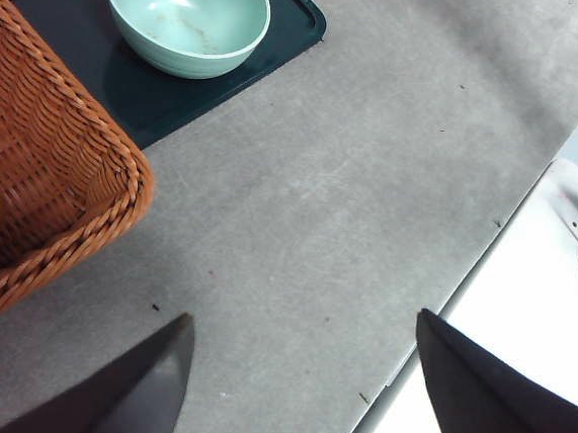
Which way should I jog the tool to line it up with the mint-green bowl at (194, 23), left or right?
Pretty sure it's left.

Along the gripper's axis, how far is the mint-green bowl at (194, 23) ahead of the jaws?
32.7 centimetres forward.

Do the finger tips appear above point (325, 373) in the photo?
Yes.

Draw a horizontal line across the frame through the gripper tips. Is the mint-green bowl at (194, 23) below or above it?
In the frame, the mint-green bowl at (194, 23) is above the gripper tips.

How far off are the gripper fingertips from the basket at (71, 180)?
23.9 centimetres.

